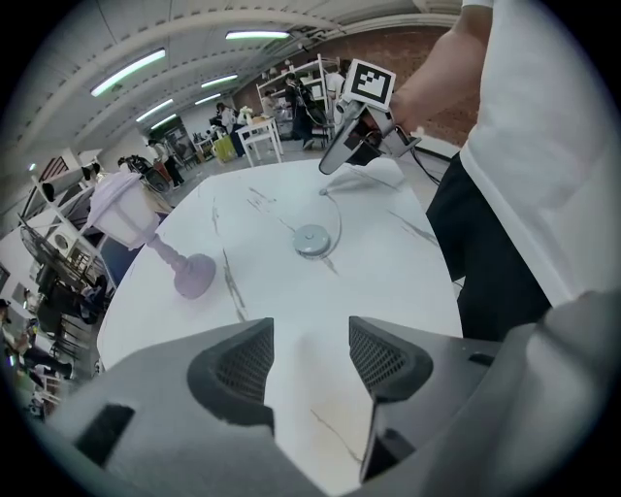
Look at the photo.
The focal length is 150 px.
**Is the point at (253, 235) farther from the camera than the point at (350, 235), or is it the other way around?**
The point at (253, 235)

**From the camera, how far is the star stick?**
No star stick in view

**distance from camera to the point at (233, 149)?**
3.307 m

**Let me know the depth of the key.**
Not in this picture

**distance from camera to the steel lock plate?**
Steel lock plate not found

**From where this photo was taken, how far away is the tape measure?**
0.212 m

